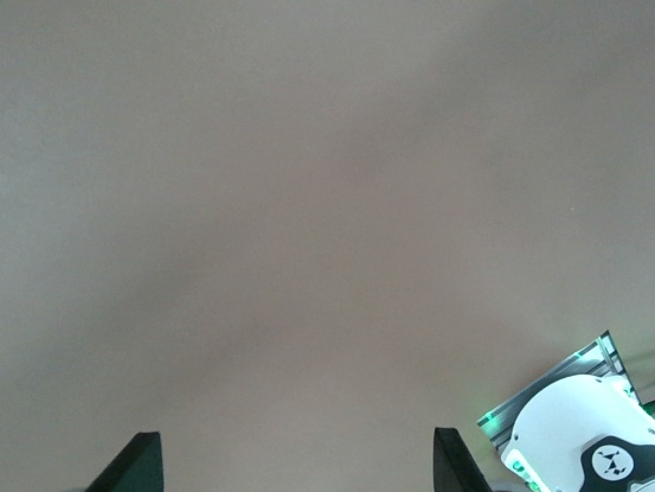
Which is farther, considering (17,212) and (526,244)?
(526,244)

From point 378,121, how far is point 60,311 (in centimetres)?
32.3

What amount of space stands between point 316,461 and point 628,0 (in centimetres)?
56.0

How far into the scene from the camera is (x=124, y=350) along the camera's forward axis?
42.6cm

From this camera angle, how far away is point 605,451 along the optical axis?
47.6cm

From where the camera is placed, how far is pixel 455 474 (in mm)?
118

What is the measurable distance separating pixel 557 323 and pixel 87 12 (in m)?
0.549

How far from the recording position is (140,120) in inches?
14.13

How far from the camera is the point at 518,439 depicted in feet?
1.809

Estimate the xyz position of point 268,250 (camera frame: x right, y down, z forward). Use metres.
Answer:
(-0.054, 0.005, 0.422)

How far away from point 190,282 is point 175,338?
60 millimetres

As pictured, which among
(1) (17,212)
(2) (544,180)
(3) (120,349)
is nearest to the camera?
(1) (17,212)

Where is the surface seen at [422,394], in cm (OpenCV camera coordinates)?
(11.1, 17.4, 53.0)

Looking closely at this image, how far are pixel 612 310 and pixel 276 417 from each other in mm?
419

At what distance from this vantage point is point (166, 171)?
377 millimetres

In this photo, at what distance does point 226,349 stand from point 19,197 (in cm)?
21.9

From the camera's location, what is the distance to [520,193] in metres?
0.457

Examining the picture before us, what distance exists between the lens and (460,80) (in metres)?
0.401

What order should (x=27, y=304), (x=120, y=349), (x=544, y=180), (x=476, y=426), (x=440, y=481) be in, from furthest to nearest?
1. (x=476, y=426)
2. (x=544, y=180)
3. (x=120, y=349)
4. (x=27, y=304)
5. (x=440, y=481)

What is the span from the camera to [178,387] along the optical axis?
1.488 feet

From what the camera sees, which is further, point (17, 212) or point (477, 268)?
point (477, 268)

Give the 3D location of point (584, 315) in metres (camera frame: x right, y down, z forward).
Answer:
(0.306, 0.083, 0.540)
